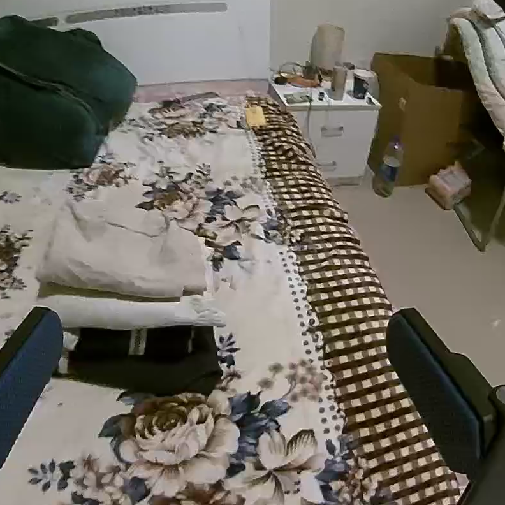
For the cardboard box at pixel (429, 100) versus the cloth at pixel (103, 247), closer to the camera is the cloth.
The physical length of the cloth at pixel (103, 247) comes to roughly 22.0 centimetres.
